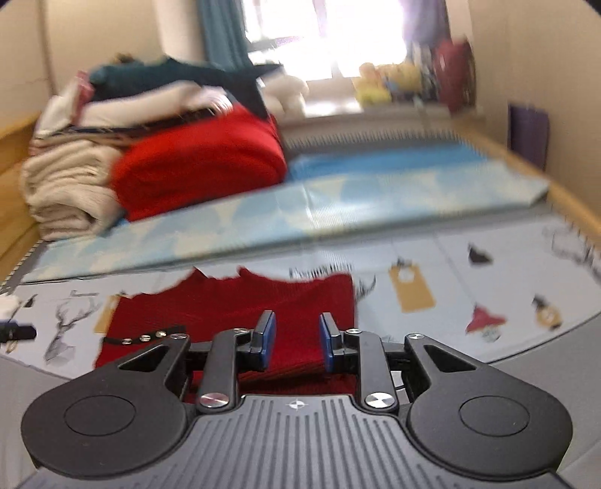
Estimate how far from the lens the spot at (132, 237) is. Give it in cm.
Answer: 78.6
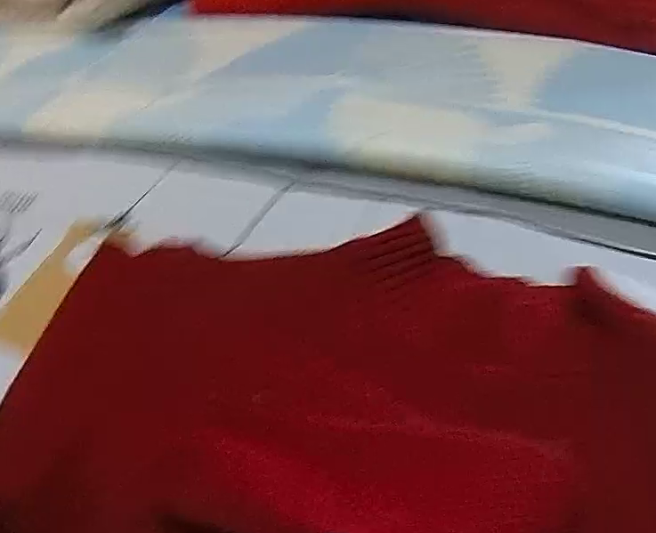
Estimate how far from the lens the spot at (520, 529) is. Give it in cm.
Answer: 23.3
